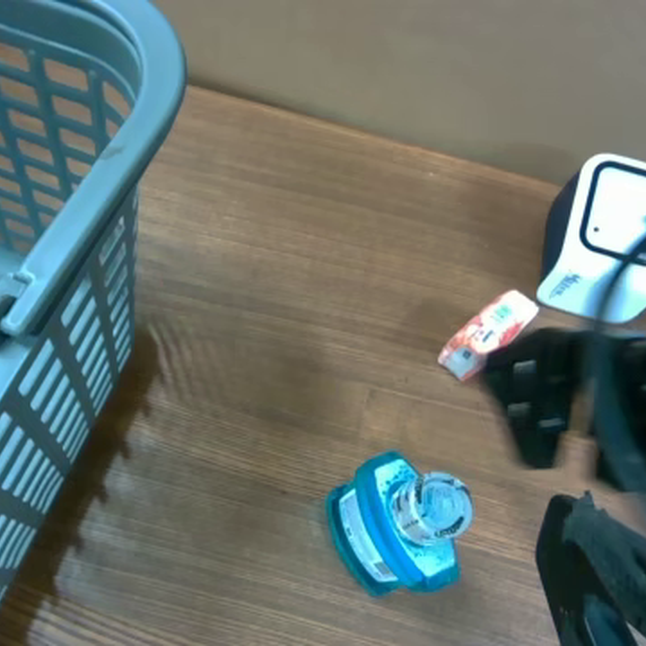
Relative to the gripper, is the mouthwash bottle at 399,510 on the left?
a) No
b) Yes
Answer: a
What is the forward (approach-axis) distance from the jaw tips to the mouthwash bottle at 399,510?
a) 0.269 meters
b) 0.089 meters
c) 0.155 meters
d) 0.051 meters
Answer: c
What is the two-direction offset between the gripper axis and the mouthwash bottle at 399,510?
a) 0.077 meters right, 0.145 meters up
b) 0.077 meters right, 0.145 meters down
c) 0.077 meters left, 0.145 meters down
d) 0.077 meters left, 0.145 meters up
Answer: b
